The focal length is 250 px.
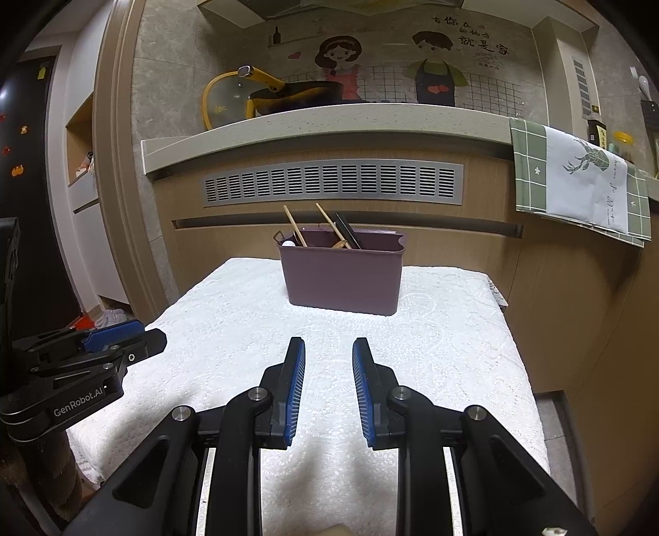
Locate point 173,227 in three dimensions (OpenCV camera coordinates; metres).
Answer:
(-0.450, -0.121, 0.629)

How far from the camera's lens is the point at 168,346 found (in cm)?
31.8

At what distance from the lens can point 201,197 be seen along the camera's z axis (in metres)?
0.56

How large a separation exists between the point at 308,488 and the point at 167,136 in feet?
2.92

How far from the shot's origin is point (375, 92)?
0.83 meters

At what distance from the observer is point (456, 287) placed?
422mm

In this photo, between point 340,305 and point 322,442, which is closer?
point 322,442

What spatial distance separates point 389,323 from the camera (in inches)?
13.92

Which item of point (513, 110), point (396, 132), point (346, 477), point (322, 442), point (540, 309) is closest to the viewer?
point (346, 477)

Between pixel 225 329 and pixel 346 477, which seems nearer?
pixel 346 477

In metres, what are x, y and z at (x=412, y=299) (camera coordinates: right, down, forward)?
(0.138, 0.051, 0.401)

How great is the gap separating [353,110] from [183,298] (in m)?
0.48

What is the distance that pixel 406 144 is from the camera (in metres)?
0.41

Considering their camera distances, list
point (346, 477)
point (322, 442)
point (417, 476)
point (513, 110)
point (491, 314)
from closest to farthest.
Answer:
point (417, 476) < point (346, 477) < point (322, 442) < point (491, 314) < point (513, 110)

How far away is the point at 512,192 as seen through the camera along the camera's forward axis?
38.7 cm

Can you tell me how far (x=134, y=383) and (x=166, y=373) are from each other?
0.05m

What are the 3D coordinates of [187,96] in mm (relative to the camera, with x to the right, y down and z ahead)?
(-483, -595, 620)

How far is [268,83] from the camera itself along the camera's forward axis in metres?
0.51

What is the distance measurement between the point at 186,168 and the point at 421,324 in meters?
0.64

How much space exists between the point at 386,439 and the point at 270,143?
0.53 meters

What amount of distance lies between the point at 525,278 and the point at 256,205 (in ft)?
2.06

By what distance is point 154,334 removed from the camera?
0.481ft

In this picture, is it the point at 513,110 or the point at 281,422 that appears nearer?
the point at 281,422
